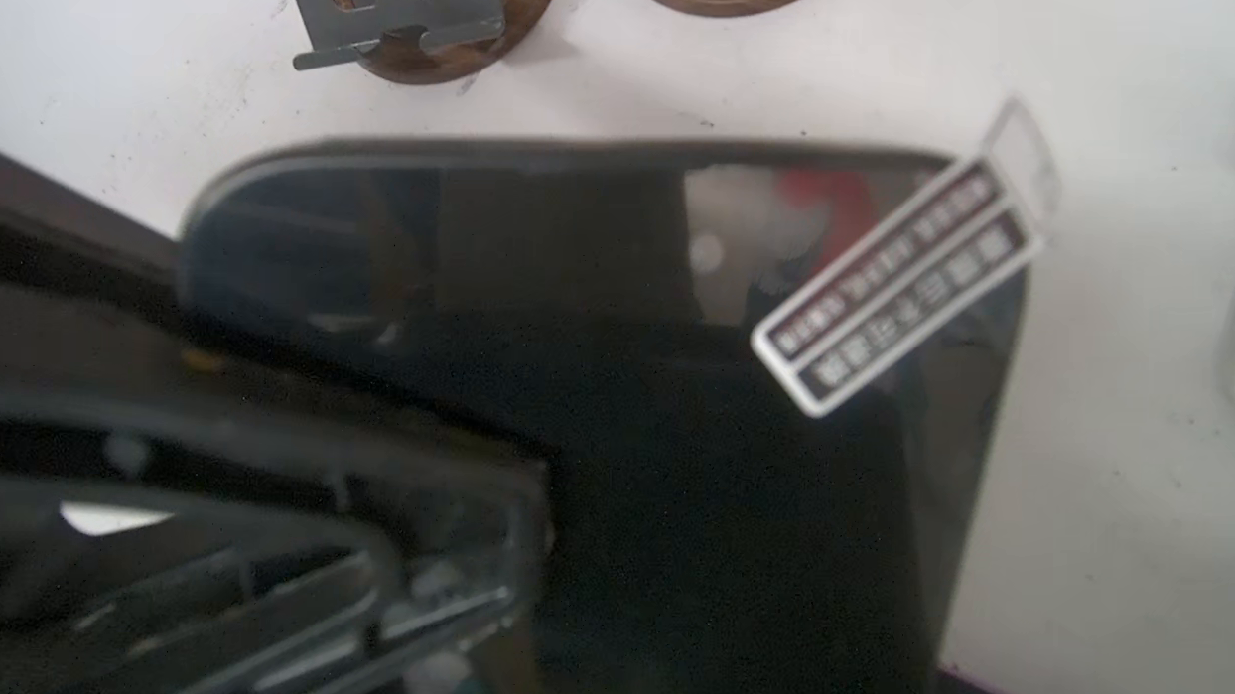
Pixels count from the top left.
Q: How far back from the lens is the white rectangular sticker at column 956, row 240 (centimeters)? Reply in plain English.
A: Measured from the camera, the white rectangular sticker at column 956, row 240 is 5.5 cm away.
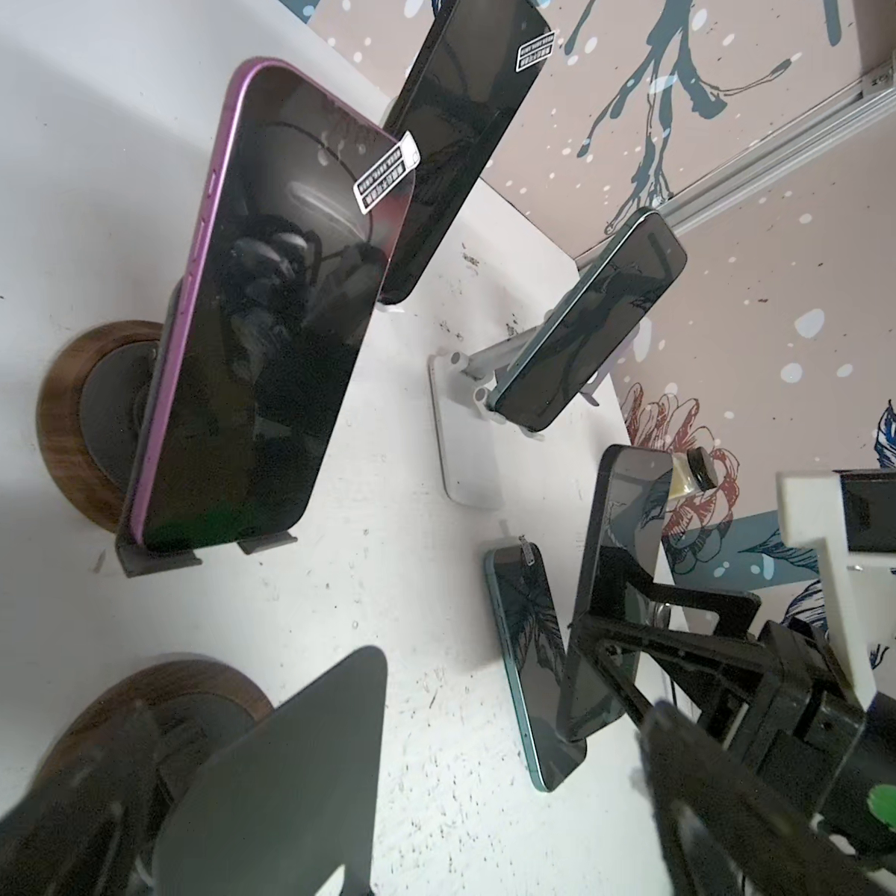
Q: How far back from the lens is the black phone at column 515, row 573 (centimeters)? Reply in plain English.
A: Measured from the camera, the black phone at column 515, row 573 is 37.1 cm away.
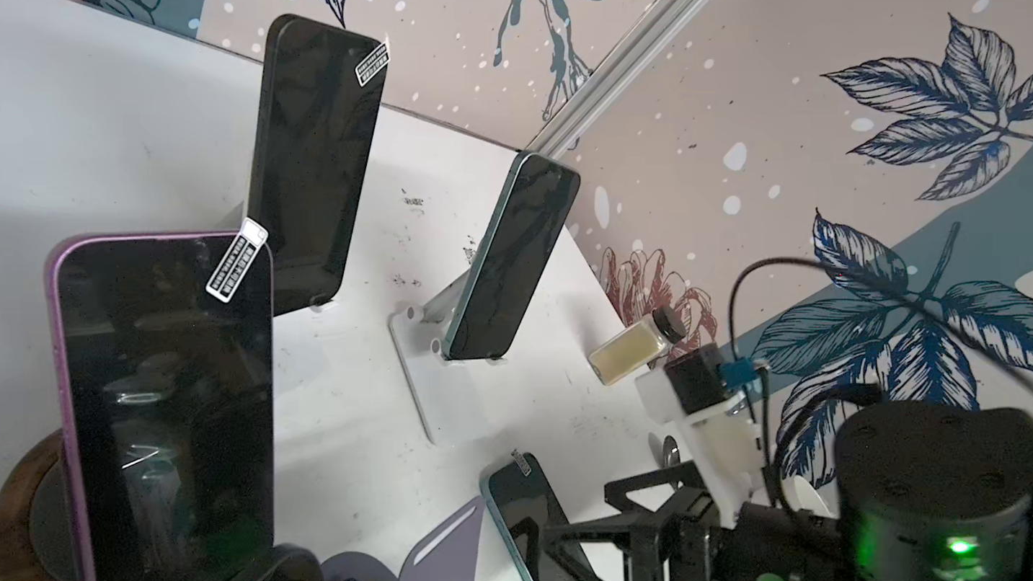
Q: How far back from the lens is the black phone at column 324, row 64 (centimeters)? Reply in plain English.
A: Measured from the camera, the black phone at column 324, row 64 is 22.9 cm away.
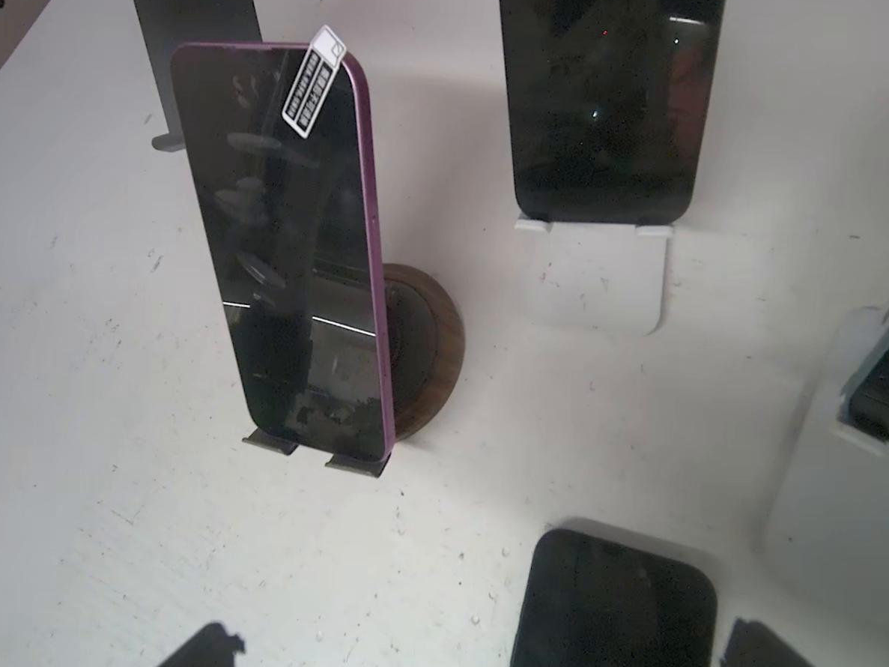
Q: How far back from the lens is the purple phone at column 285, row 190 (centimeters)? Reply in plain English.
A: Measured from the camera, the purple phone at column 285, row 190 is 17.1 cm away.
